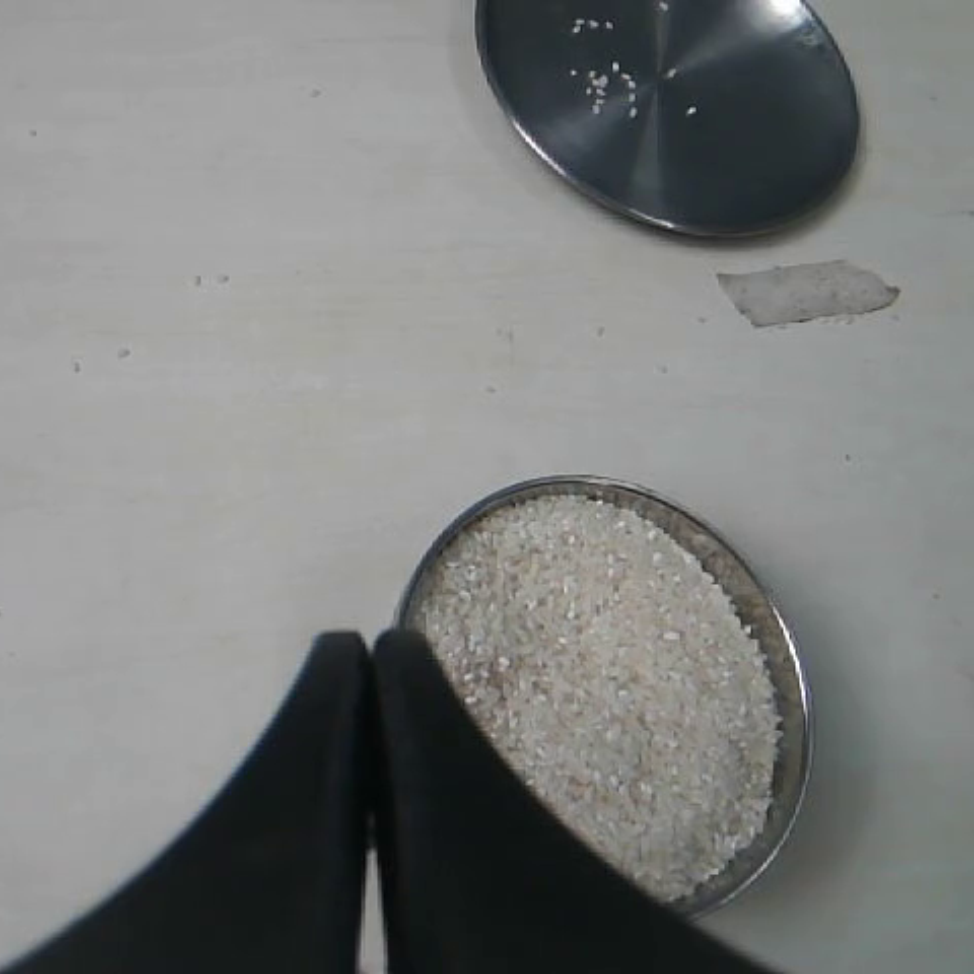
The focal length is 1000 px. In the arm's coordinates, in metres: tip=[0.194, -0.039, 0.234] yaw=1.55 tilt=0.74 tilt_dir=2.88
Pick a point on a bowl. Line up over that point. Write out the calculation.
Bowl: pixel (692, 532)
Spot straight below the gripper: (206, 776)
Gap right in the picture ≈ 0.161 m
Gap up in the picture ≈ 0.082 m
Picture right, in the arm's axes = (cos(yaw), sin(yaw)) = (cos(1.55), sin(1.55)) = (0.021, 1.000)
Picture up, in the arm's axes = (-sin(yaw), cos(yaw)) = (-1.000, 0.021)
Move = gap right × picture right + gap up × picture up = 0.161 × (0.021, 1.000) + 0.082 × (-1.000, 0.021) = (-0.079, 0.163) m
Target = tip + move = (0.194, -0.039) + (-0.079, 0.163) = (0.115, 0.124) m
Length of the move = √((-0.079)² + 0.163²) = 0.181 m
Lined up to begin with (within 0.02 m)? 0.181 ≥ 0.02, so no
